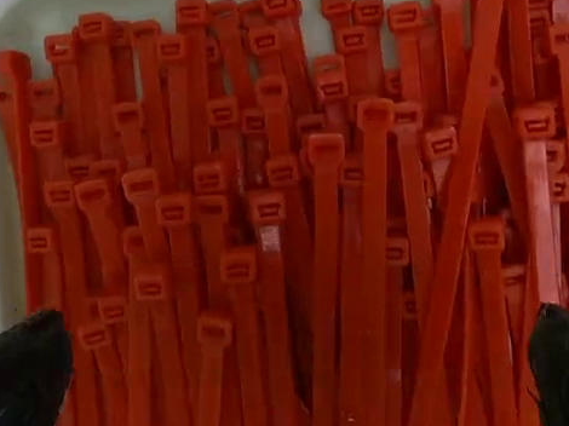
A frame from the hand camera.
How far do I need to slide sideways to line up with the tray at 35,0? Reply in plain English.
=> Lining my fingers up with the tray at 35,0 takes a sideways move of 8.1 cm to the left.
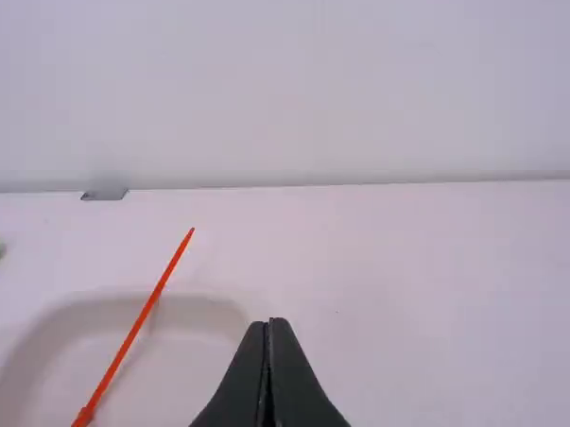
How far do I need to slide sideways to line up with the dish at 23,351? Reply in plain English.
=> Lining my fingers up with the dish at 23,351 takes a sideways move of 19.1 cm to the left.
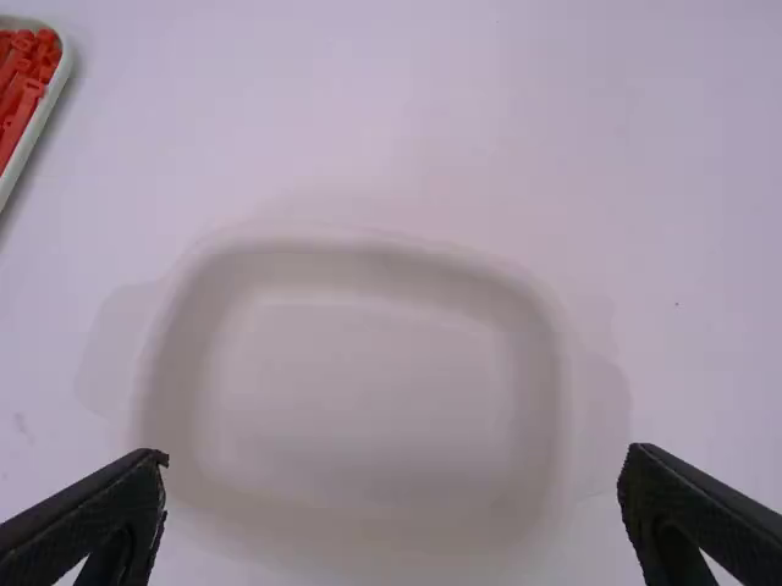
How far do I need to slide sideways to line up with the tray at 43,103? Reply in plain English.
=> Lining my fingers up with the tray at 43,103 takes a sideways move of 21.0 cm to the left.
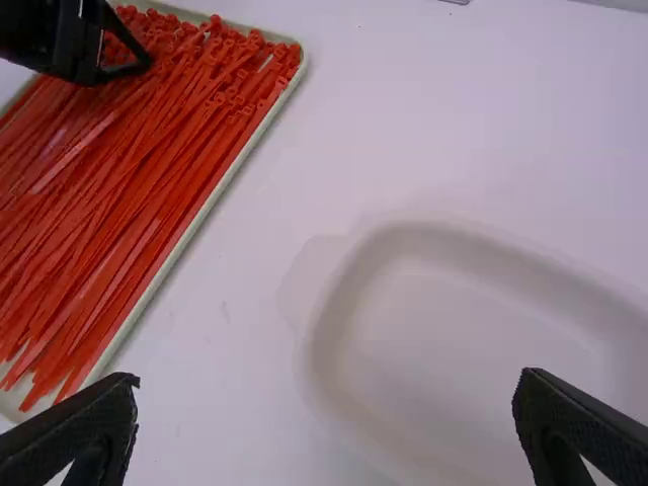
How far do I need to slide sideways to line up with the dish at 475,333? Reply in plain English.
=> Lining my fingers up with the dish at 475,333 takes a sideways move of 9.2 cm to the right.
